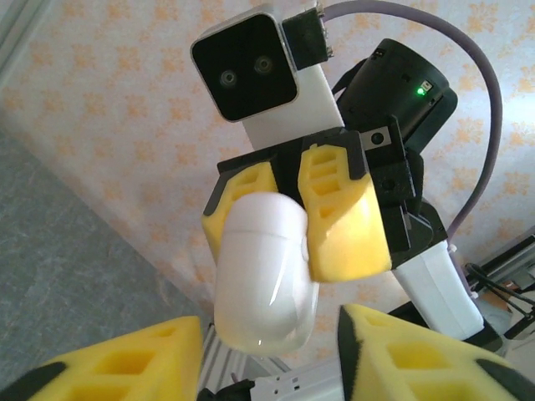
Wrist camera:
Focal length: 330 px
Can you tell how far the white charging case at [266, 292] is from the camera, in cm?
about 8 cm
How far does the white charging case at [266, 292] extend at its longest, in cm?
about 4 cm
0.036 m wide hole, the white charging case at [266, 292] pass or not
yes
